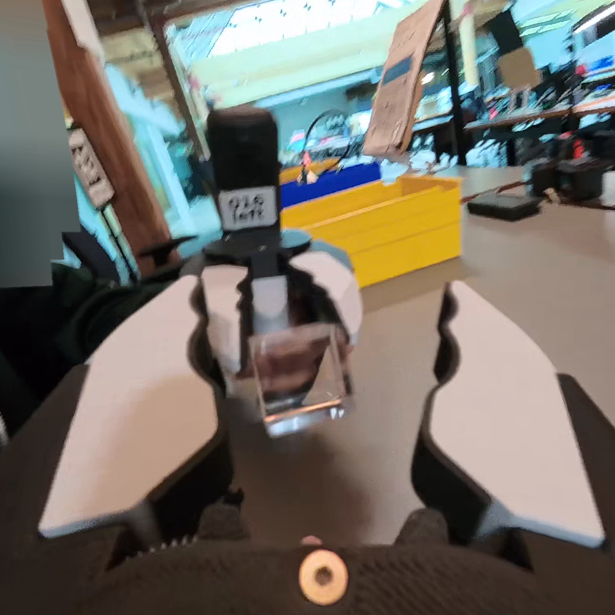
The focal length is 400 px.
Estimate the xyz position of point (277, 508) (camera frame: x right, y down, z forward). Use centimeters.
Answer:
(-1.7, 12.3, 24.8)

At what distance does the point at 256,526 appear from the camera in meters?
0.241

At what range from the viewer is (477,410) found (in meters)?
0.078

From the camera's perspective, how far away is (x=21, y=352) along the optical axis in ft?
1.183

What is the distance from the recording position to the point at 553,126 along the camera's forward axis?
2242 mm

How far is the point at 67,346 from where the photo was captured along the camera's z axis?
37.2 cm

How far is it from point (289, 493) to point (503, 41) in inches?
117.89

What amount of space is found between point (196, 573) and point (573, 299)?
1.347ft

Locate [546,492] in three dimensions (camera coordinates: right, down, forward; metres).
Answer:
(0.039, 0.030, 0.064)

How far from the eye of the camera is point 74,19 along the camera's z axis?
1560 mm

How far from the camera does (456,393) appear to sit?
82 millimetres

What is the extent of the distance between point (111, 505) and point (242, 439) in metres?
0.267

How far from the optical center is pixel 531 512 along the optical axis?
2.41 inches

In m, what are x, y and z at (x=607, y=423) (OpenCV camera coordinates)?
(0.058, 0.022, 0.075)

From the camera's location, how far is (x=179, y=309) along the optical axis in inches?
4.26

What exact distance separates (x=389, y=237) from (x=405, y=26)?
3.829 ft
